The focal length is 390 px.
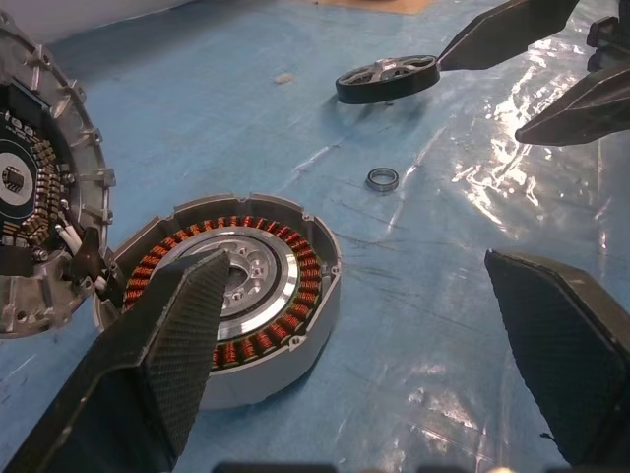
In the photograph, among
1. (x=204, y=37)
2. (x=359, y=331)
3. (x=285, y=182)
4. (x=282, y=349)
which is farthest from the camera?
(x=204, y=37)

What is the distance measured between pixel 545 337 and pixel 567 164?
219 millimetres

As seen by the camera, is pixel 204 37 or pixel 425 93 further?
pixel 204 37

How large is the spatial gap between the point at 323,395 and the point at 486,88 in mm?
303

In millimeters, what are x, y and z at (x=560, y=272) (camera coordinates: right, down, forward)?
(49, 7, 77)

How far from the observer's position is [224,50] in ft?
1.506

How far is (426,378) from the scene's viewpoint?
6.06 inches

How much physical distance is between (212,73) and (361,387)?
370 millimetres

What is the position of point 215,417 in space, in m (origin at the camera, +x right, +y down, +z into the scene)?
(-0.039, 0.069, 0.147)

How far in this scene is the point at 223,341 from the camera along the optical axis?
14.1 cm

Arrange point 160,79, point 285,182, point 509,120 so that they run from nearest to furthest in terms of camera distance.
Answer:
point 285,182 < point 509,120 < point 160,79

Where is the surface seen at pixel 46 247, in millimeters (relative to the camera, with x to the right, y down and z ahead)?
(-92, 3, 130)

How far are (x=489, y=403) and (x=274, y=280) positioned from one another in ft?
0.311

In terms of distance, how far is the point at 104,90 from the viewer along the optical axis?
1.297 ft

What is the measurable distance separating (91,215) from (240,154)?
150 millimetres

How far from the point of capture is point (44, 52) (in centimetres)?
13.1

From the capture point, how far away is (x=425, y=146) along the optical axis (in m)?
0.278

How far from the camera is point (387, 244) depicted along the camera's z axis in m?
0.211

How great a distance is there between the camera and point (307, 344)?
0.462 ft

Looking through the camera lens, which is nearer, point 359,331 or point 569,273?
point 569,273

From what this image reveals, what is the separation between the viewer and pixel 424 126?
29.7 centimetres

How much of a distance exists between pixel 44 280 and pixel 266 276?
0.251 feet

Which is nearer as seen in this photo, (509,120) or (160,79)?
(509,120)
